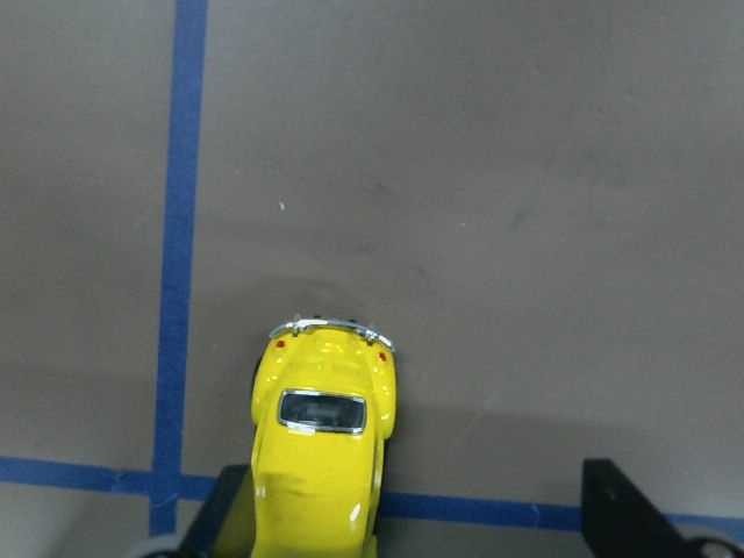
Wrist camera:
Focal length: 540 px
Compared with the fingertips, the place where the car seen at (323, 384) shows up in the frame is higher.
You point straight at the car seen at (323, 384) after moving 27 mm to the left and 27 mm up.
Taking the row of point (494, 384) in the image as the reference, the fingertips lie below it.
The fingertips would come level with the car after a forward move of 5 mm.
